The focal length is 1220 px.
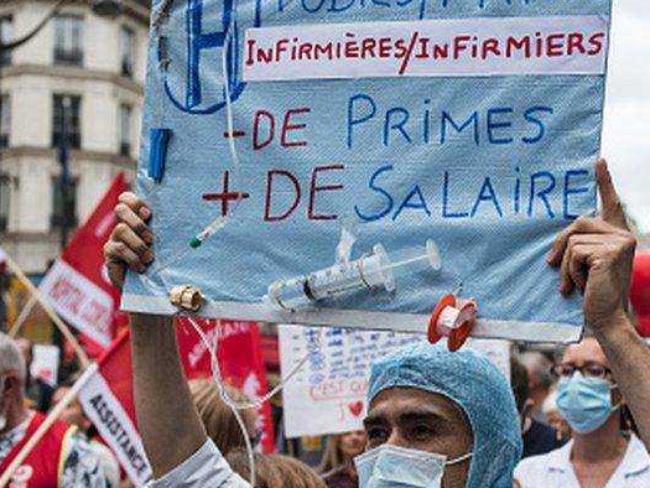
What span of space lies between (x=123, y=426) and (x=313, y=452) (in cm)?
280

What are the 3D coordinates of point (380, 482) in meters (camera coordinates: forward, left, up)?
(2.45, -0.11, -0.48)

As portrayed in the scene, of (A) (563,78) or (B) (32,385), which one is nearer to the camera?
(A) (563,78)

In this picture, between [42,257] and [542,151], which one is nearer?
[542,151]

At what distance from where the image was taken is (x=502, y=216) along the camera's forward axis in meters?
2.28

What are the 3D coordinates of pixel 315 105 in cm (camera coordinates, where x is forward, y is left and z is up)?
(250, 2, 28)

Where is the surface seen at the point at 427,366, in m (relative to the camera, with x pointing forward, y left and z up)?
(2.49, -0.21, -0.25)

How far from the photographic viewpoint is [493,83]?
2.34m

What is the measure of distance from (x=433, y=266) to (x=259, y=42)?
642mm

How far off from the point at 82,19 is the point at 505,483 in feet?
148

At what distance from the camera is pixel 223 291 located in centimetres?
250

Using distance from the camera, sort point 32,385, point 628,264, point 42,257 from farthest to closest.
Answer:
point 42,257, point 32,385, point 628,264

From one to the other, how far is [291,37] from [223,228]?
0.42 m

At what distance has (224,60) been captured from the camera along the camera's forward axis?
8.54 ft

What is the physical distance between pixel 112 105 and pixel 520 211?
146 feet

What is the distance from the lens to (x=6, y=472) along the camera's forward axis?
183 inches

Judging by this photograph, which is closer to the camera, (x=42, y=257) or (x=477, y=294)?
(x=477, y=294)

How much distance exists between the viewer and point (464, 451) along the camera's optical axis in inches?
97.7

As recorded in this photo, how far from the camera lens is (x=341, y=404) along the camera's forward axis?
228 inches

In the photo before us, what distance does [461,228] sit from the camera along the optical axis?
2.31m

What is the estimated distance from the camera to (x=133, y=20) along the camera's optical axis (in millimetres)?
46281

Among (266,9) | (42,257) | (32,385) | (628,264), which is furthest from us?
(42,257)

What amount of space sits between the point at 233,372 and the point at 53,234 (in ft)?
128
